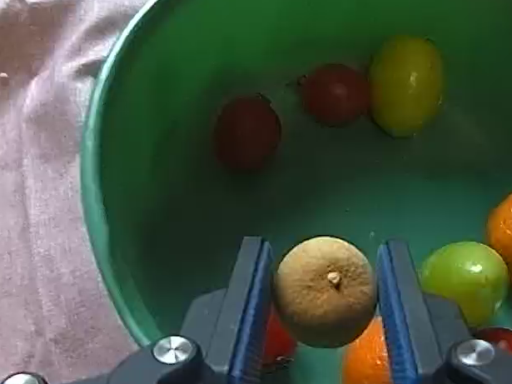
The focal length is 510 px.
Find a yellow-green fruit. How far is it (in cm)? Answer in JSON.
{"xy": [405, 83], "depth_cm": 22.6}
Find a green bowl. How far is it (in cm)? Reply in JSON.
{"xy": [196, 16], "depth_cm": 17.6}
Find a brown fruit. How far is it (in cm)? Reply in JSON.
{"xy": [326, 289], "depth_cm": 11.7}
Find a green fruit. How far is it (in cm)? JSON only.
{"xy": [464, 280], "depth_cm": 16.4}
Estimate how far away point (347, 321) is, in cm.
11.5
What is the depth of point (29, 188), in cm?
16.7
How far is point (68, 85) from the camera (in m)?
0.182
